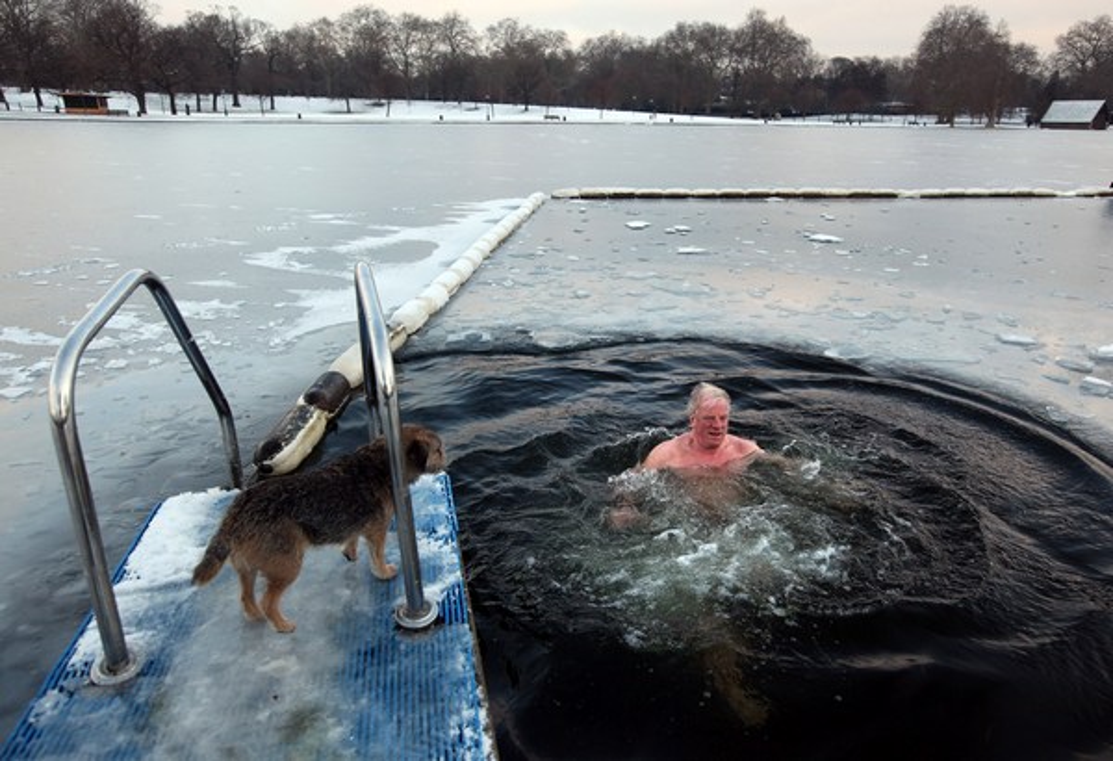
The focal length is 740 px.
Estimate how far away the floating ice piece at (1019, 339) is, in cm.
629.3
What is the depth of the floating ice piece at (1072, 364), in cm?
565.6
